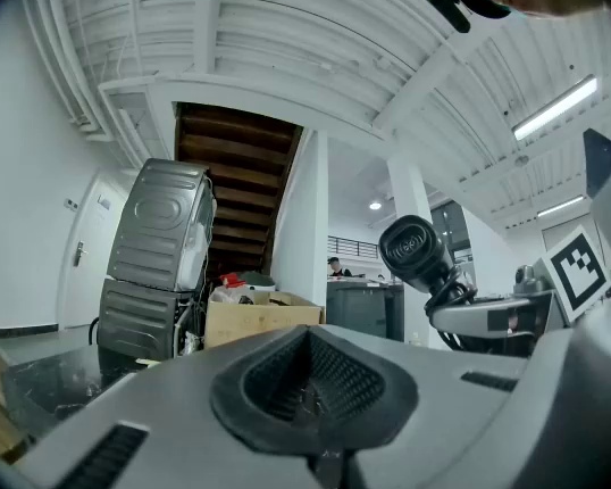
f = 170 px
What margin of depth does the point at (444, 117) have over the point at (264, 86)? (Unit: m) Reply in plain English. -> It's 0.20 m deeper.
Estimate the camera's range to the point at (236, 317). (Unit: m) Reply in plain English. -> I'd estimate 0.65 m.
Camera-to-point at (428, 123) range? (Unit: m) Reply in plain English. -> Around 1.35 m.
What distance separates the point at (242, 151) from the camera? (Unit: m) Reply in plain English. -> 1.56 m.
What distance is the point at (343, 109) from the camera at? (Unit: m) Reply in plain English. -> The point at (343, 109) sits about 1.38 m away.
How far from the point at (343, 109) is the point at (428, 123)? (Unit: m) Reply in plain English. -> My estimate is 0.94 m.
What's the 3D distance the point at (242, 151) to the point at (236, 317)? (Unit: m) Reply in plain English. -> 1.58 m
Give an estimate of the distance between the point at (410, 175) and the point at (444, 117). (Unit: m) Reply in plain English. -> I get 0.82 m.
